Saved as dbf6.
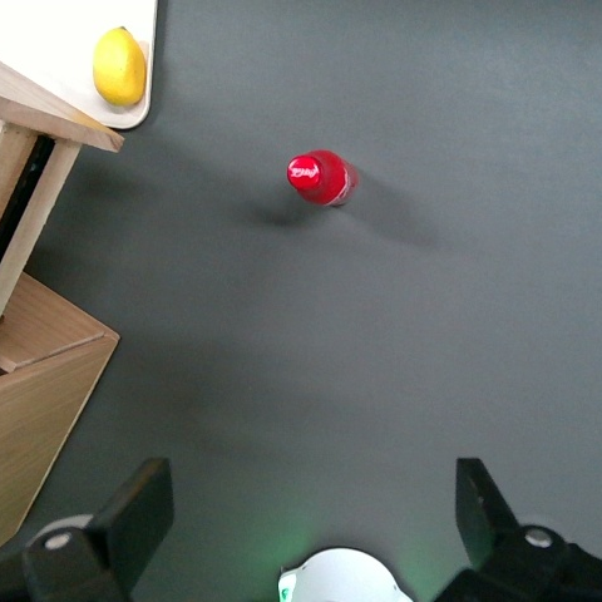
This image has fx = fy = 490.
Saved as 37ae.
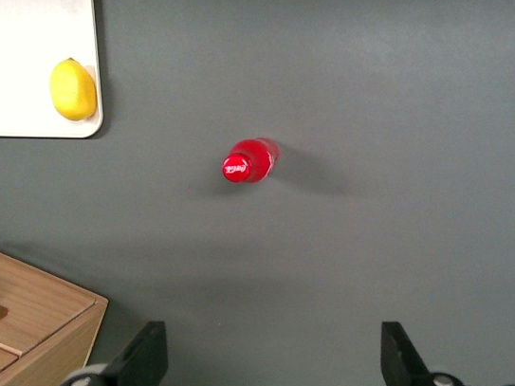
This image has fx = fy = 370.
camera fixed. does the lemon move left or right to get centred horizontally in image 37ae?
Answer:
right
